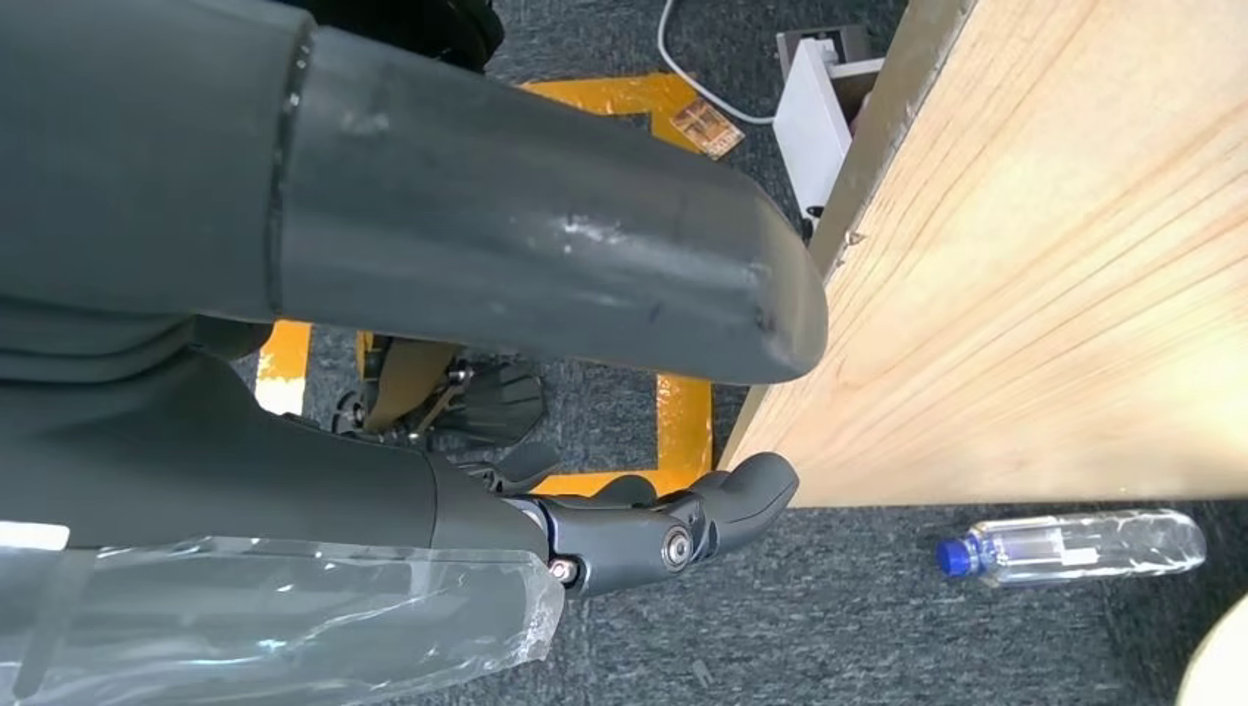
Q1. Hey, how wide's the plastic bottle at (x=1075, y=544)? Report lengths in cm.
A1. 5.7 centimetres.

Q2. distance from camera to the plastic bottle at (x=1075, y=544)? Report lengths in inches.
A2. 21.8 inches.

